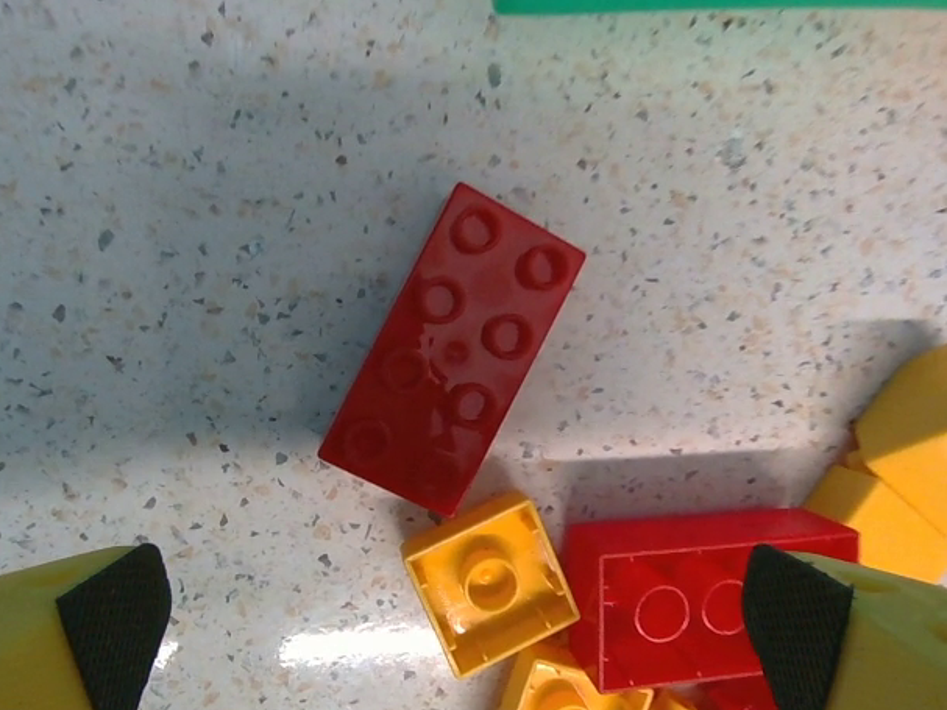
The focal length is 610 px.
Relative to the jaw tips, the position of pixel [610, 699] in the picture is lower.
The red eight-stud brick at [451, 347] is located 5 centimetres from the end effector's fingertips.
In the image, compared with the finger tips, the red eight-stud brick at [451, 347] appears higher.
